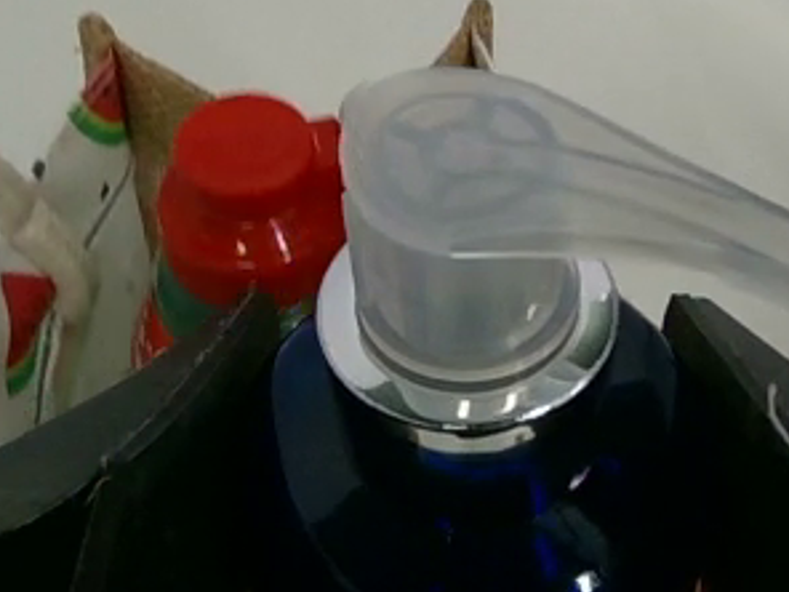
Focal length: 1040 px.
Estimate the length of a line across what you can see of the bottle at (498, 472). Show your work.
Real size ≈ 4.9 cm
Edges: (272, 376), (694, 555)
Apparent size = √((694 − 272)² + (555 − 376)²) = 458 px
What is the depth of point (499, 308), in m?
0.094
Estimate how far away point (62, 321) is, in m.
0.207
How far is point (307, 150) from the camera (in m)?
0.152
